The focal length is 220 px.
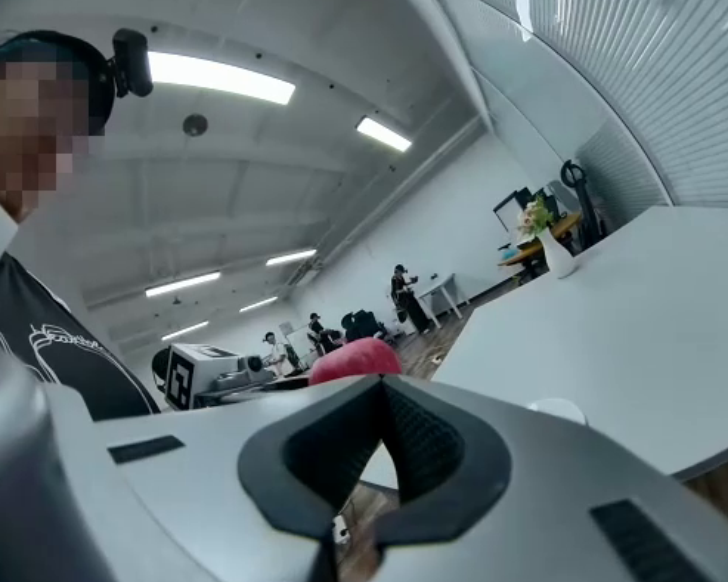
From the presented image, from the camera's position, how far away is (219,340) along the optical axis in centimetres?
590.9

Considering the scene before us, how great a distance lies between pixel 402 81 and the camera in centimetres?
256.1

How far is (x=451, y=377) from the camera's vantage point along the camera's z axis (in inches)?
26.20

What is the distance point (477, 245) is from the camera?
13.351 feet

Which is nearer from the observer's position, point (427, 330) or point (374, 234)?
point (427, 330)

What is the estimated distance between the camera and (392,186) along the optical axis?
14.490 feet

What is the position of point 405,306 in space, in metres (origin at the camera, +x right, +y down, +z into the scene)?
(0.866, 0.335, 4.652)

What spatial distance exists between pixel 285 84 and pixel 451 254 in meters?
4.082

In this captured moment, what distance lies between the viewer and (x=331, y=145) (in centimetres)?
341.1

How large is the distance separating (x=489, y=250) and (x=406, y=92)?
10.801 feet

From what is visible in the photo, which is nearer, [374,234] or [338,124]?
[338,124]

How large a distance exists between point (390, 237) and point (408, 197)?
3.387 ft

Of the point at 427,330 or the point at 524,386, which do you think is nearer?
the point at 524,386

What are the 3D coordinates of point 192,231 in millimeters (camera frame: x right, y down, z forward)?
(-3034, -973, 3376)

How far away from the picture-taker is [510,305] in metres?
0.872

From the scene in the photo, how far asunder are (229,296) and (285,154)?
4.672m

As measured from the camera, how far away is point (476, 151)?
353.6cm

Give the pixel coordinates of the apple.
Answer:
(353, 356)

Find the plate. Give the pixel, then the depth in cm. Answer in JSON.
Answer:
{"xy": [561, 409], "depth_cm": 25.5}
